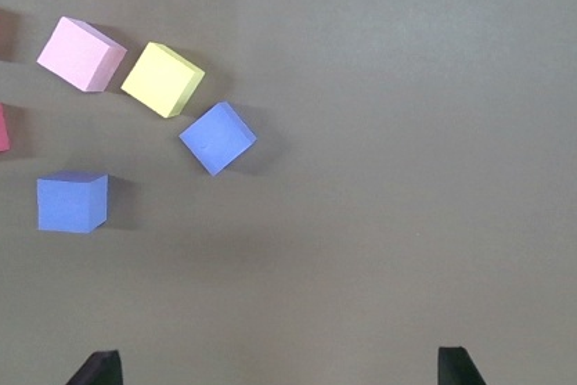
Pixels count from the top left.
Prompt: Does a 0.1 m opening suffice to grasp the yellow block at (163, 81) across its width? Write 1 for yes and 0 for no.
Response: 1

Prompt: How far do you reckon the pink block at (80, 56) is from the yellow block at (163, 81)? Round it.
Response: 0.10 m

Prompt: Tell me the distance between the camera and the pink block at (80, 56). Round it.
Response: 0.59 m

